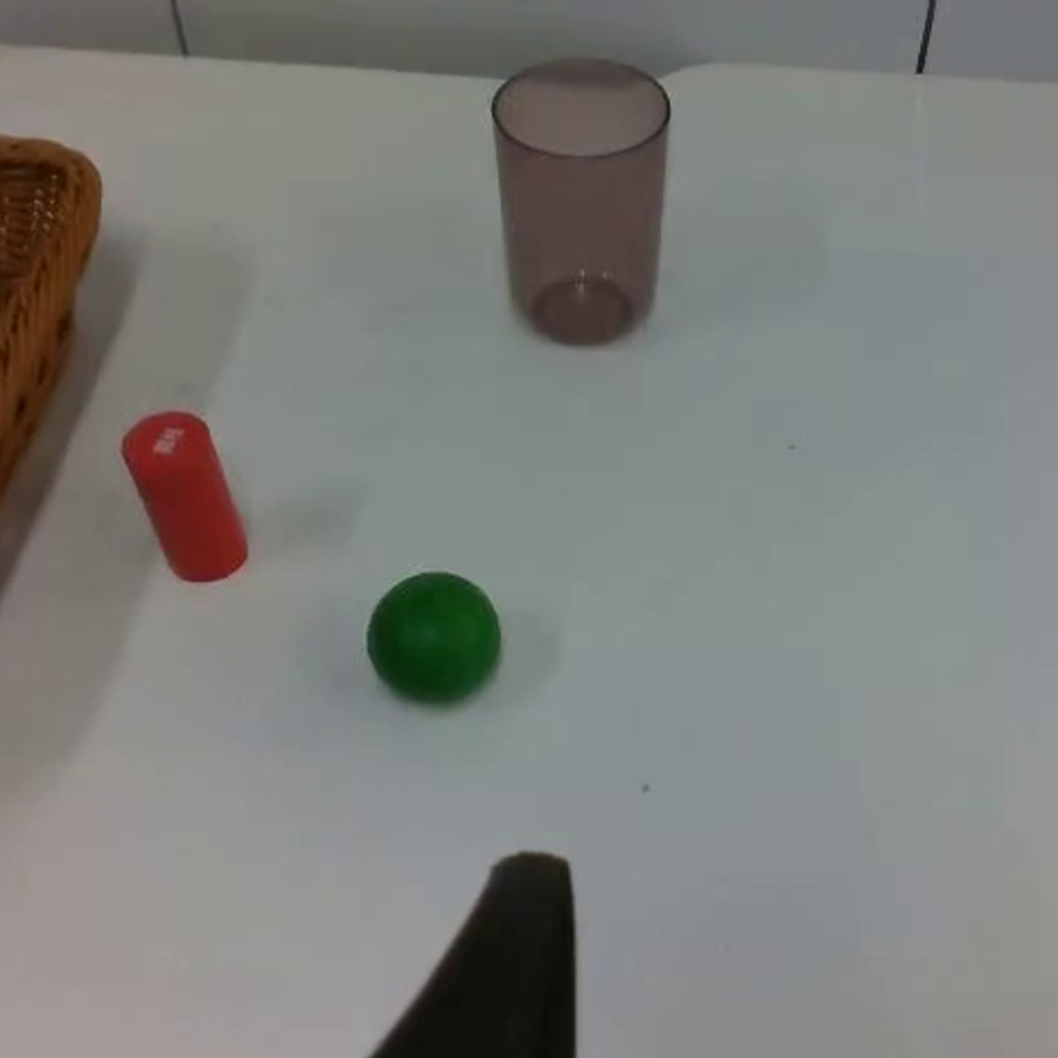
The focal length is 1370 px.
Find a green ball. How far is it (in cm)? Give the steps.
Position in the image: (431, 639)
Endpoints: (366, 638), (501, 638)
Size in the image = 501 − 366 = 135 px
Actual size ≈ 4.4 cm
Depth = focal length × actual size ÷ size in the image = 1370 × 4.4 ÷ 135 = 44.7 cm
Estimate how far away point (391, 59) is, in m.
0.761
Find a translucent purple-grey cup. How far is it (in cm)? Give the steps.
Position in the image: (580, 201)
Endpoints: (580, 59), (580, 346)
Size in the image = 346 − 59 = 287 px
Actual size ≈ 11.2 cm
Depth = focal length × actual size ÷ size in the image = 1370 × 11.2 ÷ 287 = 53.5 cm
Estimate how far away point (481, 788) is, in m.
0.438
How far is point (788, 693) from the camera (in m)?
0.463
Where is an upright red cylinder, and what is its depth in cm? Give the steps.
Position in the image: (186, 495)
Endpoints: (153, 412), (222, 579)
Size in the image = √((222 − 153)² + (579 − 412)²) = 181 px
Actual size ≈ 6.5 cm
Depth = focal length × actual size ÷ size in the image = 1370 × 6.5 ÷ 181 = 49.2 cm
